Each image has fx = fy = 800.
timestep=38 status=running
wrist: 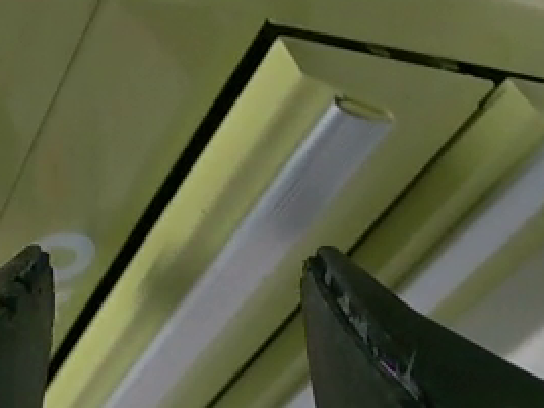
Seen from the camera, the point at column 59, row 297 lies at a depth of 17.5 cm.
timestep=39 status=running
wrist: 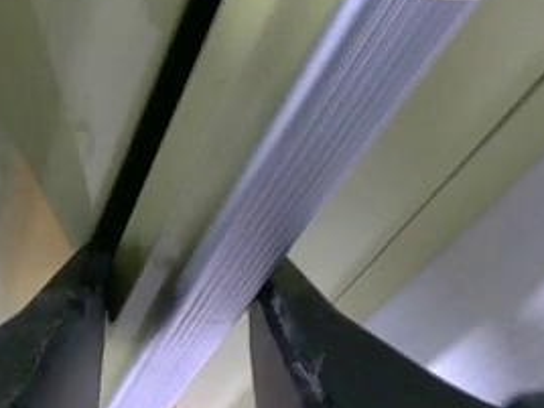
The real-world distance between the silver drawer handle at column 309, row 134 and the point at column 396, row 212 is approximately 7.2 cm.
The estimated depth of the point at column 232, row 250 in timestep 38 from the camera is 15.3 cm.
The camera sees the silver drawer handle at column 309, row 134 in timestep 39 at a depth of 9.5 cm.
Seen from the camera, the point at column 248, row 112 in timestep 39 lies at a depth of 9.5 cm.
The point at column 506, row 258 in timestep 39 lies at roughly 17.0 cm from the camera.
